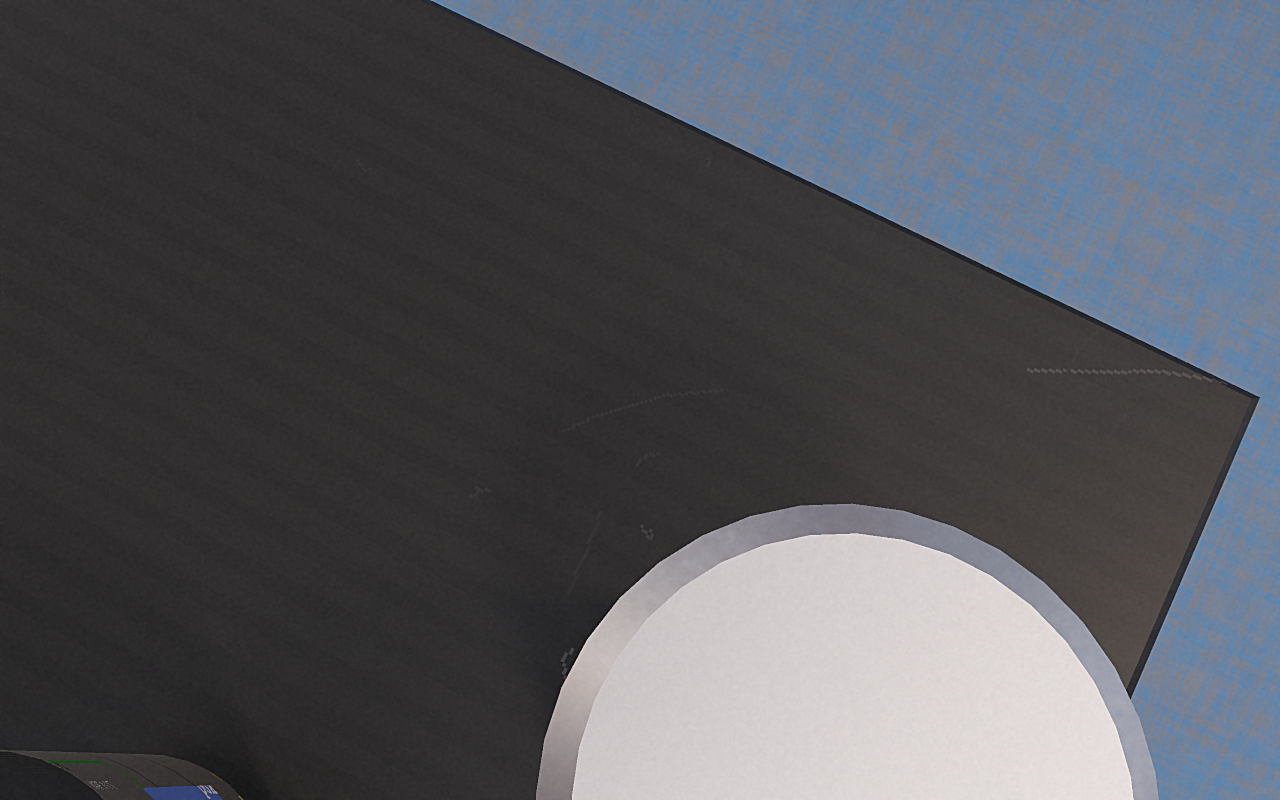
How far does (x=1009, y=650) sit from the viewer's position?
0.147 metres

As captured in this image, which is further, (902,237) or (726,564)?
(902,237)

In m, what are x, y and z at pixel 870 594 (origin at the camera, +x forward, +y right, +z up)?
(0.149, 0.025, -0.021)

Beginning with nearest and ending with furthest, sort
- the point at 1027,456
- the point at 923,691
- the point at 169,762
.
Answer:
the point at 923,691 → the point at 169,762 → the point at 1027,456

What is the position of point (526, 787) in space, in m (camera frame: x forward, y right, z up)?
(0.261, -0.021, -0.073)

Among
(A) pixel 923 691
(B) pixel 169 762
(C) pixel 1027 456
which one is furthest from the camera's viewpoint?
(C) pixel 1027 456

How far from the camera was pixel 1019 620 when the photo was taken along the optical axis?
148 millimetres

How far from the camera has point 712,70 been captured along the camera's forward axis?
1066 mm

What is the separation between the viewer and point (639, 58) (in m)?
1.069

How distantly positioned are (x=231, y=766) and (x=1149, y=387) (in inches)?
7.65

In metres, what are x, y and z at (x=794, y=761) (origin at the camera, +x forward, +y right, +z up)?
(0.144, 0.016, -0.037)

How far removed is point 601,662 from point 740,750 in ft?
0.056

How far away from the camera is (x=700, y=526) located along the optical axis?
274mm

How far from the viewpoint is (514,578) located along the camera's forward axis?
27.2 centimetres

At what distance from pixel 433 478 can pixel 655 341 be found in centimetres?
5.3

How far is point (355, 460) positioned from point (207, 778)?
0.067 meters

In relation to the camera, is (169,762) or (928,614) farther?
(169,762)

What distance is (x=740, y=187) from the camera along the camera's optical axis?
11.51 inches

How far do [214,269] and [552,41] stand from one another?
32.44 inches

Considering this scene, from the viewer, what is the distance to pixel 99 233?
0.290 m

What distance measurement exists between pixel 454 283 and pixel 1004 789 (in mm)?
175

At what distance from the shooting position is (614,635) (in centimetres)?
15.0
